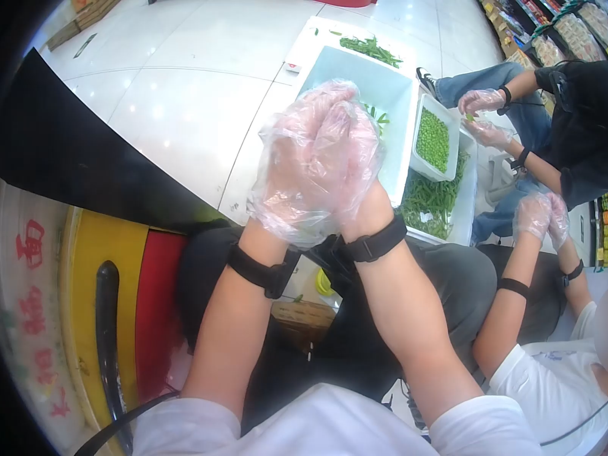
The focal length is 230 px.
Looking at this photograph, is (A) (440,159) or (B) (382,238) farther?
(A) (440,159)

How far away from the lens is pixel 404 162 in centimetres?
57.4

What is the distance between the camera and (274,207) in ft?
0.628

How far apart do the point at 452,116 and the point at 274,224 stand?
87.4 centimetres

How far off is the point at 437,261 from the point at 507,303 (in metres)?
0.157

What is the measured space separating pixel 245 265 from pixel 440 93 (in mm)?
1079

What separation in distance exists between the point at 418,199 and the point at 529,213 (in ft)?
1.672

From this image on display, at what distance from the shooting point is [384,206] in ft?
0.695

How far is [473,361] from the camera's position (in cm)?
29.6

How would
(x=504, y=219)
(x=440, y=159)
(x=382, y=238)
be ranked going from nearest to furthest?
(x=382, y=238) → (x=504, y=219) → (x=440, y=159)

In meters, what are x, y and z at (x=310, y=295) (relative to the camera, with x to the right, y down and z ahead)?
(0.018, 0.232, 0.782)

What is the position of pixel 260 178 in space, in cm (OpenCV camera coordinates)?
(-3.7, -4.2, 19.3)

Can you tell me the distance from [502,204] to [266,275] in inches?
32.00

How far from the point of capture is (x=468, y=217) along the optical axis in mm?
719

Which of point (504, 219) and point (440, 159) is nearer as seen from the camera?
point (504, 219)

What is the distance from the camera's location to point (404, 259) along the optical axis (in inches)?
8.68

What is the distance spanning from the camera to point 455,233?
75.4cm

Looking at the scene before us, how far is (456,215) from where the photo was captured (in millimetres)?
788

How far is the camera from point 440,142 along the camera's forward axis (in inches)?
27.26

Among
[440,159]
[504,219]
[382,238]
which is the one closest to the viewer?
[382,238]

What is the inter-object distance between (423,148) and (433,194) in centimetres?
21.4

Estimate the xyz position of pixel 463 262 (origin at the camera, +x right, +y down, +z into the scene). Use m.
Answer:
(0.260, 0.058, 0.314)
